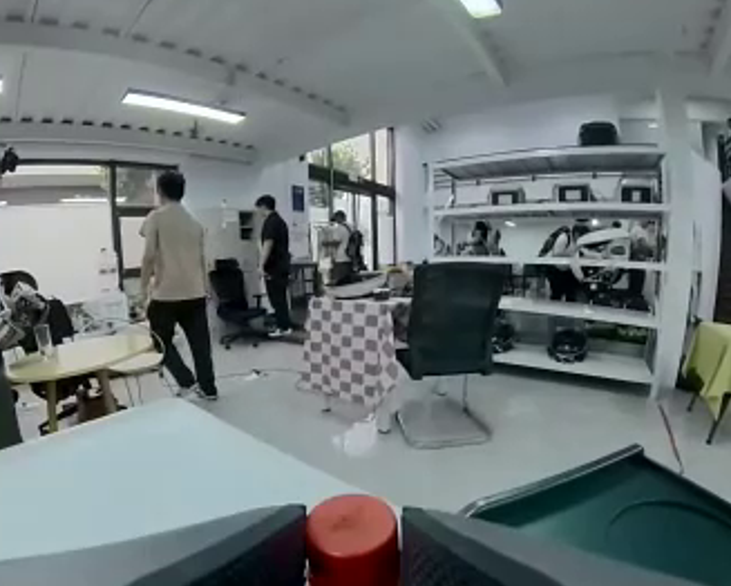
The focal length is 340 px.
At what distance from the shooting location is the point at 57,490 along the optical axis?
0.773 feet

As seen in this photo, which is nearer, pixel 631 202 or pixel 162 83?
pixel 631 202

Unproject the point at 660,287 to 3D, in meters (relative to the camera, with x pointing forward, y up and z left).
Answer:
(2.373, 0.138, -2.474)

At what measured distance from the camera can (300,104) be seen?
3.625 m

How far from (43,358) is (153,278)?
1.381 metres

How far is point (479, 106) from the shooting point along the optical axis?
340.3 centimetres

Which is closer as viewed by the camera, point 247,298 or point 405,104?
point 405,104

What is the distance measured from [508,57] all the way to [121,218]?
4.970 metres

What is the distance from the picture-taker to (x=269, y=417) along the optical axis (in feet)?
7.065

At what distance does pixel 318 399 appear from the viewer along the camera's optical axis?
2467 mm

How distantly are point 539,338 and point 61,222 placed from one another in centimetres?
587.9

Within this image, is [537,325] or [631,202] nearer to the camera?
[631,202]

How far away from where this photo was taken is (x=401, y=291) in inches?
84.74

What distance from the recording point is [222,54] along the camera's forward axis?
268.2cm

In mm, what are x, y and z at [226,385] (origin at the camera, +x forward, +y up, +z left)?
(2763, -791, 1223)

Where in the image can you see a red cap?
(352,551)

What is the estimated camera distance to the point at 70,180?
141.14 inches

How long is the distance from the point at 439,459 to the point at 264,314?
3.545 meters
